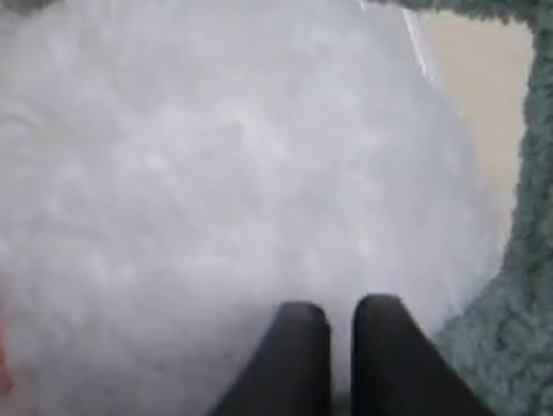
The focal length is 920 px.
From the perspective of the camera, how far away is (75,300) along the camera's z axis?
0.440 ft

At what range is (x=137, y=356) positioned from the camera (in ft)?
0.438

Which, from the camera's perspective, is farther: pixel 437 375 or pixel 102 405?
pixel 102 405

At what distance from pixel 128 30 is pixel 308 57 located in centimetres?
2.8

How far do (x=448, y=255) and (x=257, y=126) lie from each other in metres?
0.038

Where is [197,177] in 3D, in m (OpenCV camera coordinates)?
(-0.011, -0.004, 0.131)

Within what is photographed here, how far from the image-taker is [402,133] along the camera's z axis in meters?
0.142

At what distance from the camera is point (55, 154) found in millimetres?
135

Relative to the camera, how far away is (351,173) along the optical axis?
13.6cm

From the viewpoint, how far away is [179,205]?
5.17 inches

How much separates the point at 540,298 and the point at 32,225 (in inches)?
3.10

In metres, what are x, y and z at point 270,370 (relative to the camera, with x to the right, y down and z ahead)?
(-0.001, 0.017, 0.097)

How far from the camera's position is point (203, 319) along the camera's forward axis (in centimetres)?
13.1

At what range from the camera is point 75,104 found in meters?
0.136

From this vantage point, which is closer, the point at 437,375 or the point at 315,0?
the point at 437,375

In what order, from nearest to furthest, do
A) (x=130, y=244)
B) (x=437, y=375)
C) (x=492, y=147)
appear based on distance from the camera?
(x=437, y=375), (x=130, y=244), (x=492, y=147)

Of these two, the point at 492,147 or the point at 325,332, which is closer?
the point at 325,332

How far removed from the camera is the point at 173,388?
0.438 feet

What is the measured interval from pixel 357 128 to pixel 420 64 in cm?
22.7

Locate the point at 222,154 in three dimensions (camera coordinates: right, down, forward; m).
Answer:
(-0.008, -0.008, 0.132)

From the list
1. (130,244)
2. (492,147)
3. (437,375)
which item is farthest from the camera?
(492,147)

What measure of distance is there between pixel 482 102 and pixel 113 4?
24.2cm

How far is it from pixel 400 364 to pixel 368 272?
40 mm
